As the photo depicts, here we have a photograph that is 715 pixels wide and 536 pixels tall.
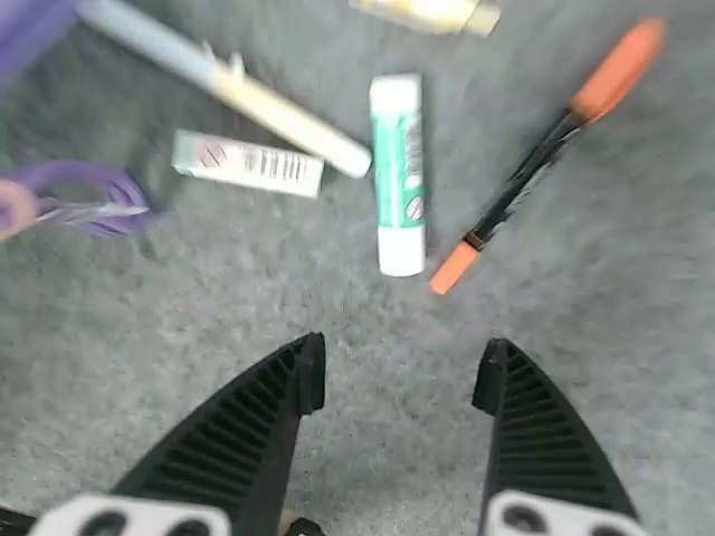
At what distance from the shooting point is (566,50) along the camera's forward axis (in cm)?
21.7

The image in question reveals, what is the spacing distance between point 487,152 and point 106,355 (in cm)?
20.5

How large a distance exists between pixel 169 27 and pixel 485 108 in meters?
0.139

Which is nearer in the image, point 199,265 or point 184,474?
point 184,474

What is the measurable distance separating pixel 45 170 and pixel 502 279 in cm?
21.3

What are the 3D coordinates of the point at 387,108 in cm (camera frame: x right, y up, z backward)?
(0.8, 6.7, -21.1)

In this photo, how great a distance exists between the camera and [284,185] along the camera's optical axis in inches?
8.58

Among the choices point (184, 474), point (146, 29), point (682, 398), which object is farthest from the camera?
point (682, 398)

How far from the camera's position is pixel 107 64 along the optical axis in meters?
0.215

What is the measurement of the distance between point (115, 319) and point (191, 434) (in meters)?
0.174

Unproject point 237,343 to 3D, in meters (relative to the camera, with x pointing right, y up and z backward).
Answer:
(-0.064, -0.036, -0.245)

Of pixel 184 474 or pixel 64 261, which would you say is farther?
pixel 64 261

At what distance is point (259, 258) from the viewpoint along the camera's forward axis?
235 millimetres

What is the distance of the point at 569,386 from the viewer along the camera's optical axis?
251 mm

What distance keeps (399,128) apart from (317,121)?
36mm

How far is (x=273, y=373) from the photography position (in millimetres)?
117

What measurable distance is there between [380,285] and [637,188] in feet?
0.409

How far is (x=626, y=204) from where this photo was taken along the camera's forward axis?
23.1 centimetres

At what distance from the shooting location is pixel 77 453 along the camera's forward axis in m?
0.261

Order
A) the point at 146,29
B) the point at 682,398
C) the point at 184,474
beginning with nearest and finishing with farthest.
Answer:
the point at 184,474, the point at 146,29, the point at 682,398

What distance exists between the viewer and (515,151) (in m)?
0.225

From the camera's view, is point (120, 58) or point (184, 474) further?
point (120, 58)

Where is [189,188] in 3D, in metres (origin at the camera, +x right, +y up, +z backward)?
(-0.080, 0.036, -0.227)
